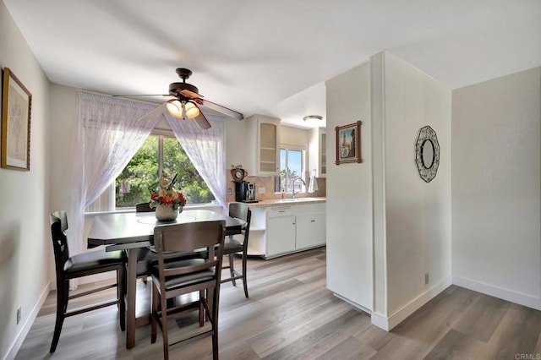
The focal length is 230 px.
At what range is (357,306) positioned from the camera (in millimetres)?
2297

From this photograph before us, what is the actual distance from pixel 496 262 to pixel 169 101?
148 inches

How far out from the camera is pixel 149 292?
101 inches

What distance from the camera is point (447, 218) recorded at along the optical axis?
2.80 metres

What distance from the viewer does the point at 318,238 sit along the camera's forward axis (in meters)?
4.21

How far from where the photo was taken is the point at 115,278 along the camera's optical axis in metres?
3.01

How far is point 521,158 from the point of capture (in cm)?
236

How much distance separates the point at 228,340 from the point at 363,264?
134cm

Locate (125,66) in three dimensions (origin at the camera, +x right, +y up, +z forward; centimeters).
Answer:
(-141, 111, 226)

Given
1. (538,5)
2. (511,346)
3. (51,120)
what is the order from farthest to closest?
(51,120)
(511,346)
(538,5)

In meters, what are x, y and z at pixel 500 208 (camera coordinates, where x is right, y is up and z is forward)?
(2.48, -0.31, 2.51)

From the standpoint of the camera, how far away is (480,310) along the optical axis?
2.25 metres

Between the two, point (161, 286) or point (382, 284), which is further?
point (382, 284)

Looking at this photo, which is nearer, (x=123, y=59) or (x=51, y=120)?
(x=123, y=59)

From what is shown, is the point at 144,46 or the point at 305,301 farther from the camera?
the point at 305,301

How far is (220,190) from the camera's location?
3725 millimetres

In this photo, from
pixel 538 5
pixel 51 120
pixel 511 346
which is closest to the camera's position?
pixel 538 5

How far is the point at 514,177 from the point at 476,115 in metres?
0.78

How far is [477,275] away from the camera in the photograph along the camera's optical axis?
267cm

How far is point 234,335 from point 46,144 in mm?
2815

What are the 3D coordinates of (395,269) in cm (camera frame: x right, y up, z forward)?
(111, -79, 206)

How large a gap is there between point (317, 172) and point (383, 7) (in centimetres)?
346

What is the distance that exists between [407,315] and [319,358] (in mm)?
1042
